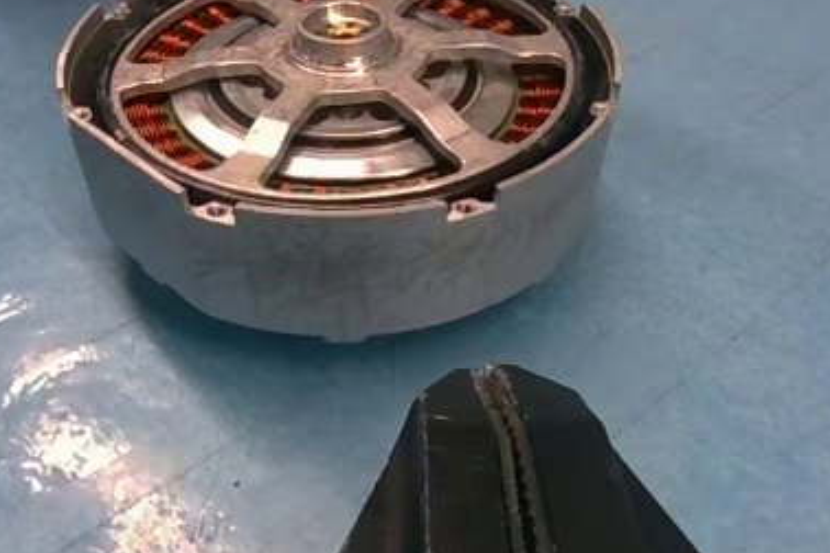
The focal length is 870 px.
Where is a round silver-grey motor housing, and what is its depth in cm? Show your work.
Pixel: (343, 145)
Opposite edges: (65, 105), (599, 165)
Apparent size = sqrt((599 - 65)^2 + (165 - 105)^2) = 537 px
Physical size: about 9.0 cm
Depth = focal length * physical size / apparent size = 870 * 9.0 / 537 = 14.6 cm
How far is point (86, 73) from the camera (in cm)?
15.6
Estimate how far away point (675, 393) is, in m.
0.146
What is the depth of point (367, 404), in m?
0.145
